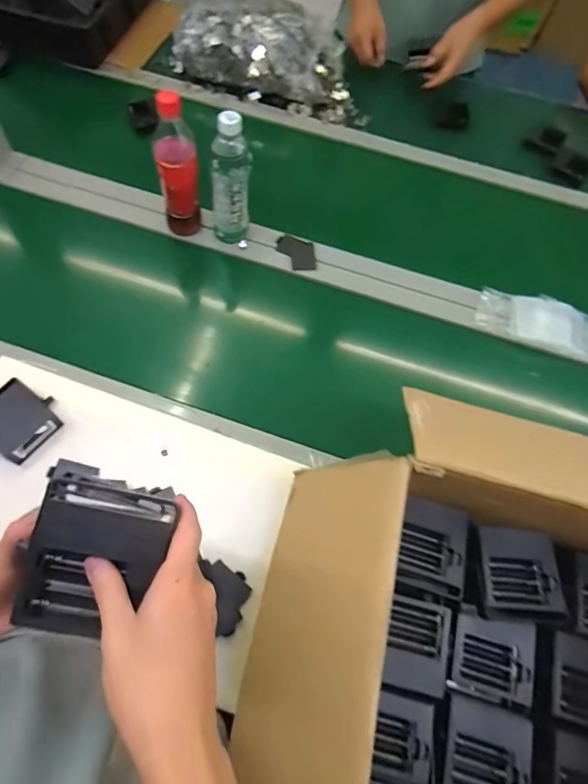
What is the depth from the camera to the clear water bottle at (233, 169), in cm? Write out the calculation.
Edges: (231, 109), (230, 244)
Physical span across the view ≈ 21.9 cm
Apparent span = √((231 - 230)² + (244 - 109)²) = 135 px
Focal length ≈ 440 px
Distance = focal length · physical span / apparent span = 440 · 21.9 / 135 = 71.4 cm
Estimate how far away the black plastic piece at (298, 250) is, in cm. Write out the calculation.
Edges: (275, 249), (315, 249)
Physical span across the view ≈ 7.2 cm
Apparent span = 315 - 275 = 40 px
Distance = focal length · physical span / apparent span = 440 · 7.2 / 40 = 79.2 cm
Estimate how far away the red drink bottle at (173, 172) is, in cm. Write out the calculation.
Edges: (160, 89), (189, 236)
Physical span across the view ≈ 24.0 cm
Apparent span = √((189 - 160)² + (236 - 89)²) = 150 px
Distance = focal length · physical span / apparent span = 440 · 24.0 / 150 = 70.4 cm
